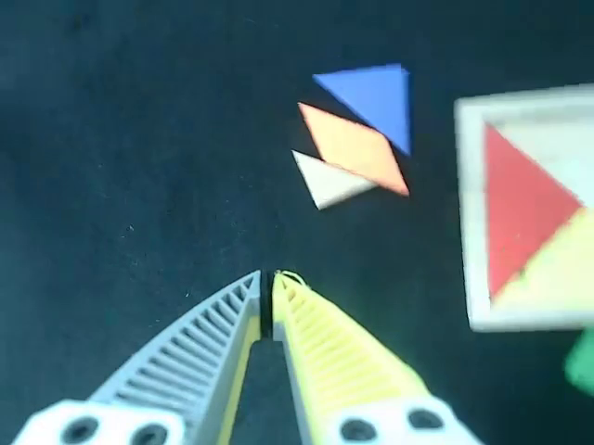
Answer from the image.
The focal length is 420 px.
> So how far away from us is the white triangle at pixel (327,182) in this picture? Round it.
0.24 metres
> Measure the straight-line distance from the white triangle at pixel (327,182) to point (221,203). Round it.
0.06 metres
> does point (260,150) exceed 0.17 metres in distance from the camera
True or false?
true
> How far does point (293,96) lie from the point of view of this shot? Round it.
0.24 metres
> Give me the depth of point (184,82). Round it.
0.25 metres
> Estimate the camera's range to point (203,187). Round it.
0.25 metres
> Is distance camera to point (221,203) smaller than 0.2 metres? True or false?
false
